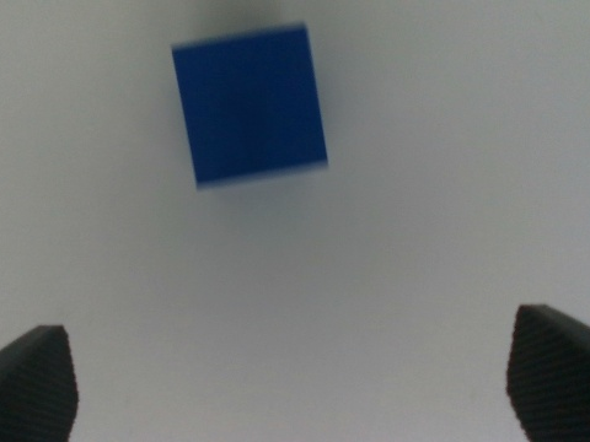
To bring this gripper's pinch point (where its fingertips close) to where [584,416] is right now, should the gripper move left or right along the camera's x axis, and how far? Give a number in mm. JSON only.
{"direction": "right", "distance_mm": 51}

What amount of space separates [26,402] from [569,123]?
0.250 m

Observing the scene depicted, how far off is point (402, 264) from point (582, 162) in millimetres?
95

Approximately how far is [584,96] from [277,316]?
0.172 m

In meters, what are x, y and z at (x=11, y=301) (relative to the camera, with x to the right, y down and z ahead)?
(-0.129, 0.037, 0.249)

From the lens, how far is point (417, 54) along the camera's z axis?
25.1cm

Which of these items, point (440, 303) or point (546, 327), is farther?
point (440, 303)

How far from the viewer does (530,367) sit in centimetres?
11.3

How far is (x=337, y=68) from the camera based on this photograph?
248 mm

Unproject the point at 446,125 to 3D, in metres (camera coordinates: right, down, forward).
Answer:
(0.068, -0.043, 0.255)

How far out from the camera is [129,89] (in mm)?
242

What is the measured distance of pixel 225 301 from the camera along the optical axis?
0.849 feet

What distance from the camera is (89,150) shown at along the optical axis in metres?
0.243

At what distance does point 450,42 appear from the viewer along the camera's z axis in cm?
25.2

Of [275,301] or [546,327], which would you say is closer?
[546,327]

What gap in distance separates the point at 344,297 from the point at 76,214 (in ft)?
0.423

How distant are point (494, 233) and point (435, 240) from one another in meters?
0.027

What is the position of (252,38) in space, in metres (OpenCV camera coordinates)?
(-0.015, -0.066, 0.202)

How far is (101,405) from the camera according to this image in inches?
10.23

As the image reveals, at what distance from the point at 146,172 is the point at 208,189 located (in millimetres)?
28

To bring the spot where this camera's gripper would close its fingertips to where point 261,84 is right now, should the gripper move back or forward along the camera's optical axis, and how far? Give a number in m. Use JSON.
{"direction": "forward", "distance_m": 0.083}

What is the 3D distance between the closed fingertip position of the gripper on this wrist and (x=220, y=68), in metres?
0.122

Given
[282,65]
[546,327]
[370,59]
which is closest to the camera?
[546,327]

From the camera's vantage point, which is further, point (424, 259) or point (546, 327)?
point (424, 259)

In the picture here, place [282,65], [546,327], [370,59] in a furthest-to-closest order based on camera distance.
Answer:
[370,59] > [282,65] > [546,327]

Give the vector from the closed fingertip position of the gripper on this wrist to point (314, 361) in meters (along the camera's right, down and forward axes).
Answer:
(0.011, 0.036, 0.147)

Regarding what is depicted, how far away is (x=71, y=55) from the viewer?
23.9cm
